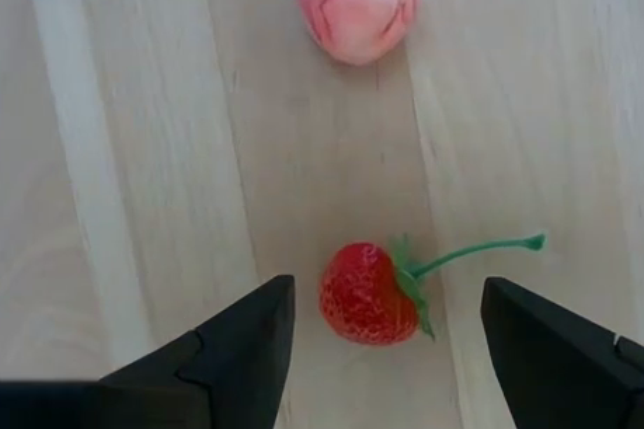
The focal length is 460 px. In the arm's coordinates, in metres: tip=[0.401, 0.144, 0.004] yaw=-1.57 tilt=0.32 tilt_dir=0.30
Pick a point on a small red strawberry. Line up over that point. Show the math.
Small red strawberry: at (372, 303)
Going straight down, the gripper lands at: (392, 295)
Gap right in the picture ≈ -0.005 m
Gap up in the picture ≈ -0.001 m
Picture right, in the arm's axes = (cos(yaw), sin(yaw)) = (cos(-1.57), sin(-1.57)) = (0.001, -1.000)
Picture up, in the arm's axes = (-sin(yaw), cos(yaw)) = (1.000, 0.001)
Move = gap right * picture right + gap up * picture up = -0.005 * (0.001, -1.000) + (-0.001) * (1.000, 0.001) = (-0.001, 0.005) m
Goal = tip + move = (0.401, 0.144) + (-0.001, 0.005) = (0.400, 0.149) m
Distance to move = sqrt((-0.001)^2 + 0.005^2) = 0.005 m
Already lined up (within 0.02 m)? 0.005 < 0.02, so yes
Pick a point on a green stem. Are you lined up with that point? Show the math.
Green stem: at (532, 244)
Going straight down, the gripper lands at: (392, 295)
Gap right in the picture ≈ 0.033 m
Gap up in the picture ≈ 0.013 m
Picture right, in the arm's axes = (cos(yaw), sin(yaw)) = (cos(-1.57), sin(-1.57)) = (0.001, -1.000)
Picture up, in the arm's axes = (-sin(yaw), cos(yaw)) = (1.000, 0.001)
Move = gap right * picture right + gap up * picture up = 0.033 * (0.001, -1.000) + 0.013 * (1.000, 0.001) = (0.013, -0.033) m
Goal = tip + move = (0.401, 0.144) + (0.013, -0.033) = (0.414, 0.111) m
Distance to move = sqrt(0.013^2 + (-0.033)^2) = 0.035 m
Lined up (within 0.02 m)? 0.035 >= 0.02, so no
